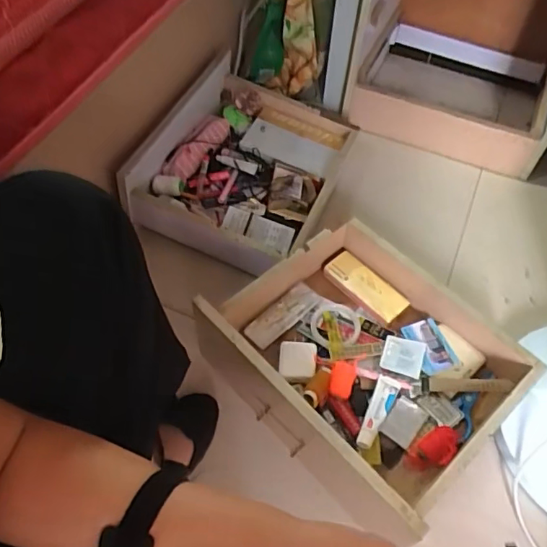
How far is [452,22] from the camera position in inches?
48.04

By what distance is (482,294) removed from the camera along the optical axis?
2.958 feet

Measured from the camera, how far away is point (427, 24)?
48.99 inches

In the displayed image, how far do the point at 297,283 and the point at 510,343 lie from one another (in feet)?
1.075

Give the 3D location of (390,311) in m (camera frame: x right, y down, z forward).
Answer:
(0.184, 0.060, 0.821)

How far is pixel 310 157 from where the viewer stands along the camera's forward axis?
104.6 centimetres

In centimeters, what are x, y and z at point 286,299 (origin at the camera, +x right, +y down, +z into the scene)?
(2.0, 4.1, 83.3)

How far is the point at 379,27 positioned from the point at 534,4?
0.353 metres

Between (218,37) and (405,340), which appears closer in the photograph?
(405,340)

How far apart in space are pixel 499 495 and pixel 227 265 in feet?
1.775

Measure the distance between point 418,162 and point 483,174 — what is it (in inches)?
5.43

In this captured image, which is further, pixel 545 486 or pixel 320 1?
pixel 320 1

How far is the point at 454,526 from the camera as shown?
707 millimetres

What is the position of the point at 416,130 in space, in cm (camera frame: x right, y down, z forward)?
(30.0, -30.0, 110.3)

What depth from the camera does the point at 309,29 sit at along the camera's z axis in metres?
1.048

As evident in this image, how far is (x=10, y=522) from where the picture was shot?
0.352 meters

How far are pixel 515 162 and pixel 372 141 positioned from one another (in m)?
0.292

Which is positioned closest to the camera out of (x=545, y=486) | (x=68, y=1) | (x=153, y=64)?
(x=68, y=1)

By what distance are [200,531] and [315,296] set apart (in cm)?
53.6

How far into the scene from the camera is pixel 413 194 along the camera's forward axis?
3.408 feet

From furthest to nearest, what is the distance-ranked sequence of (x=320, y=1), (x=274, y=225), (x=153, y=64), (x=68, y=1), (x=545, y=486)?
(x=320, y=1)
(x=274, y=225)
(x=153, y=64)
(x=545, y=486)
(x=68, y=1)

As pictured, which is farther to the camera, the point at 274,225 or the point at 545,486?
the point at 274,225

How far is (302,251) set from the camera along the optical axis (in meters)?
0.818
